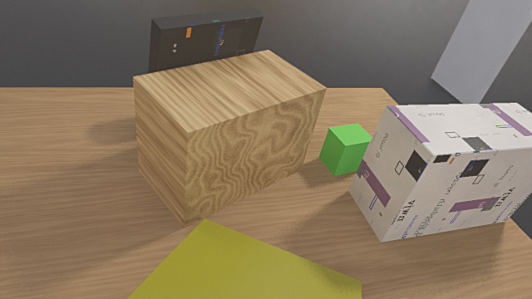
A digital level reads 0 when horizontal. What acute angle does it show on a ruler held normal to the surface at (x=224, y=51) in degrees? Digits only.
10
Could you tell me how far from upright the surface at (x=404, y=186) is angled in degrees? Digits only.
0
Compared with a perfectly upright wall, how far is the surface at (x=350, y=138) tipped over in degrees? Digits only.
90
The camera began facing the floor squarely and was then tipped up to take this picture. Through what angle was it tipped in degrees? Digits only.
52
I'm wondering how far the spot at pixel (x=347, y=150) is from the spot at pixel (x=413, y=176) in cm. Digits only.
9.0
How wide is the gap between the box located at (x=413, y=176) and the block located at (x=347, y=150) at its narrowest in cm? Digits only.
2.2
